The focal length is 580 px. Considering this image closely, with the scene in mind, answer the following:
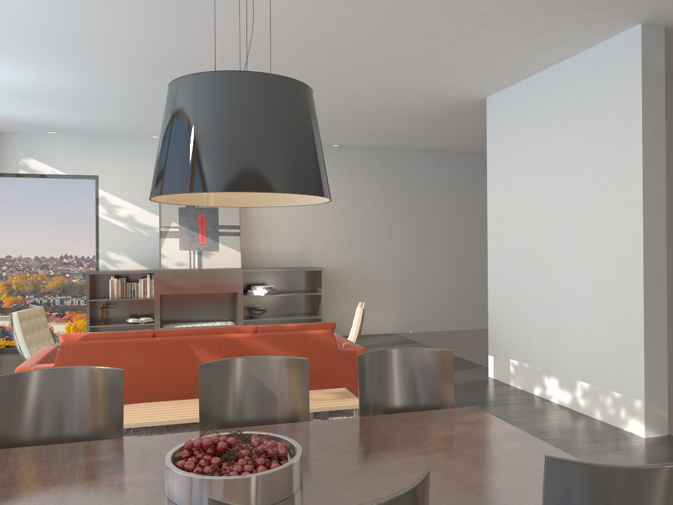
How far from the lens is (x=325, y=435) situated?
2301mm

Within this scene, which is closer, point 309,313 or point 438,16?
point 438,16

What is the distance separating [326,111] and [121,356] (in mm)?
4113

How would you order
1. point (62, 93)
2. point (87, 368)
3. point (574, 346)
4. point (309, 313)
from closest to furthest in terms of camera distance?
1. point (87, 368)
2. point (574, 346)
3. point (62, 93)
4. point (309, 313)

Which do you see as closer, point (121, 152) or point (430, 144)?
point (121, 152)

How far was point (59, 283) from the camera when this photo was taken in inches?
339

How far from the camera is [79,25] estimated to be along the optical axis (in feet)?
14.4

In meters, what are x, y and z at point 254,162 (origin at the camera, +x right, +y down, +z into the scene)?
(-0.22, -0.23, 1.59)

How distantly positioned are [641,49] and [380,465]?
3.97 metres

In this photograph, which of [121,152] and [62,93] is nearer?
[62,93]

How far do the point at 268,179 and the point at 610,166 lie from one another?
400cm

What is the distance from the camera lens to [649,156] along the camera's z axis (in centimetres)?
444

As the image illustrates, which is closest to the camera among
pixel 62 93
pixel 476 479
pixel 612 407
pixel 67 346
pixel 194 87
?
pixel 194 87

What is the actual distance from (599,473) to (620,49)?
168 inches

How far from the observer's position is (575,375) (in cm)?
517

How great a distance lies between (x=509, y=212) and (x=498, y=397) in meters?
1.92

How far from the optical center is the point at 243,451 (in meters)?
1.82

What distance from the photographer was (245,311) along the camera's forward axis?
9.15 metres

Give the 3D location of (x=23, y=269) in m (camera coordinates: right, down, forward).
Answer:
(-4.56, 0.32, 8.49)

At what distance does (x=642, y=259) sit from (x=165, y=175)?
13.0 feet

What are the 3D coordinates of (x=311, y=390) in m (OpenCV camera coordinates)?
(-0.19, 1.11, 4.49)

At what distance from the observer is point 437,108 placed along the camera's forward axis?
7.05 meters

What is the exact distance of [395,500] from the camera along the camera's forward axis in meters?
1.13
